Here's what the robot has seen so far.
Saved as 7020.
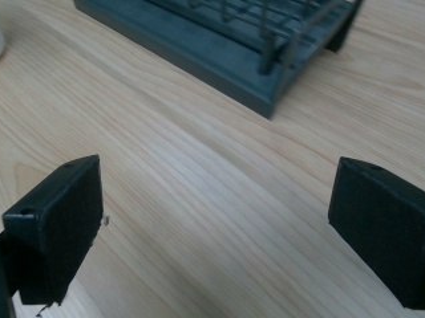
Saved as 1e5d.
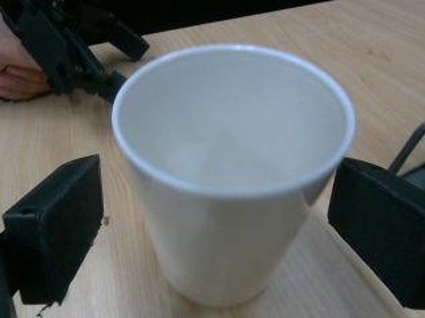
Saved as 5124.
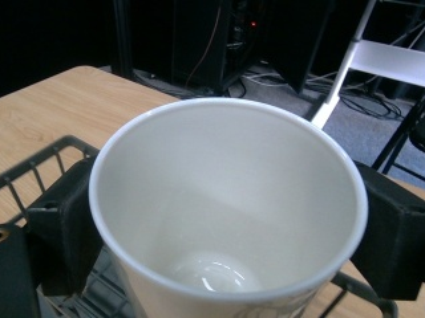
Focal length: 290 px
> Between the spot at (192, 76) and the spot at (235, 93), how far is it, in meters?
0.352 m
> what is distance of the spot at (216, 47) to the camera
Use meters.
1.372 m
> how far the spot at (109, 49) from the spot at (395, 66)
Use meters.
1.402 m
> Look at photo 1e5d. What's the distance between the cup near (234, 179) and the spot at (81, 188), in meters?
0.083 m
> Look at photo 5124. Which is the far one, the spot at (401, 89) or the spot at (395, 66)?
The spot at (401, 89)
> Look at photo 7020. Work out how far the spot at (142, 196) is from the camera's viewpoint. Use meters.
0.155 m
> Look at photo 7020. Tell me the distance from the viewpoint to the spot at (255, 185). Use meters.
0.161 m
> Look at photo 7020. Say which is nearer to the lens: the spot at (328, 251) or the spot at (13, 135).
The spot at (328, 251)
